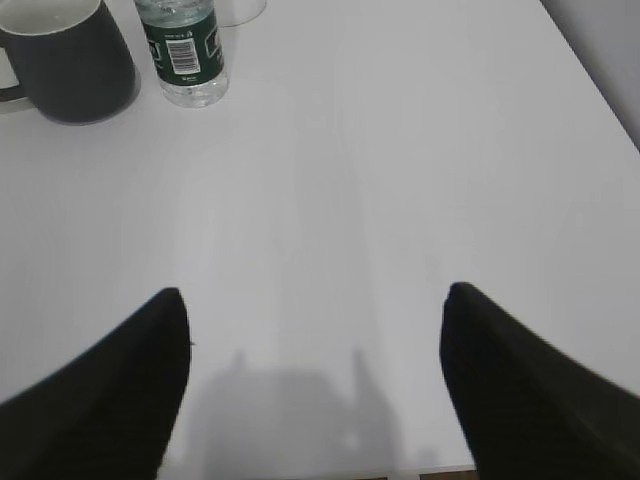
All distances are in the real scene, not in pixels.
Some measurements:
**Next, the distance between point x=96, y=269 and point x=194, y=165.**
~10.4 cm

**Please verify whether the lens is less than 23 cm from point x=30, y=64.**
Nope

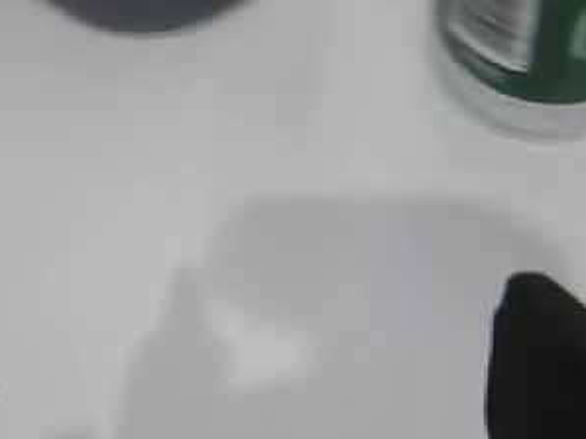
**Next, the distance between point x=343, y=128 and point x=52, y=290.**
~8.2 cm

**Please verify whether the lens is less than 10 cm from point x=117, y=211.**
Nope

